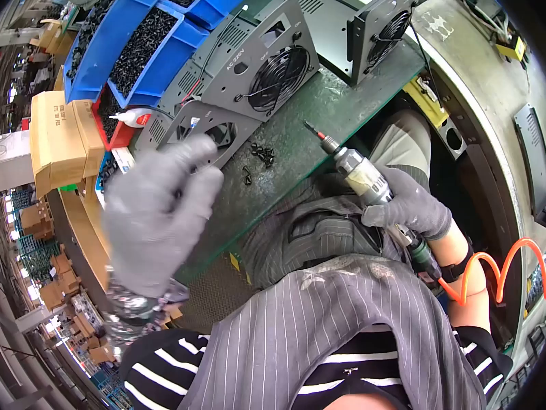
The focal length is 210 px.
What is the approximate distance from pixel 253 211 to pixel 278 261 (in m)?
0.121

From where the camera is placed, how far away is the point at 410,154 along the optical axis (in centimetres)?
37.2

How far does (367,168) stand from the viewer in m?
0.238

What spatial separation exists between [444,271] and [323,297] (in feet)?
0.675

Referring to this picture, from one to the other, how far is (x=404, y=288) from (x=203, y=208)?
0.235 m

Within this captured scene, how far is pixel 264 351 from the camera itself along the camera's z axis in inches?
6.46

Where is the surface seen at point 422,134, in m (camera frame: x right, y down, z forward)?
(0.345, -0.162, 0.369)

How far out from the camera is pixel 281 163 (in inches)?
11.72

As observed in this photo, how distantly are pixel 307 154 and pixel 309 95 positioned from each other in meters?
0.087

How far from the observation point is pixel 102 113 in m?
0.353

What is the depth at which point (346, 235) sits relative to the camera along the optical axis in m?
0.341

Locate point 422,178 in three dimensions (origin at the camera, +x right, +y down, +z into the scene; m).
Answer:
(0.324, -0.059, 0.366)

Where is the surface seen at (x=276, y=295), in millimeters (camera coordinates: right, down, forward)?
(6, 101, 222)

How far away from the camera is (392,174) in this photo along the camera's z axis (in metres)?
0.235

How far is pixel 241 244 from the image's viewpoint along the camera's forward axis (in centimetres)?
51.2

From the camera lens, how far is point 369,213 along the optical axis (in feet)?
0.740

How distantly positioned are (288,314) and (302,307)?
0.019 metres

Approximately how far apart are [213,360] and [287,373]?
0.071m
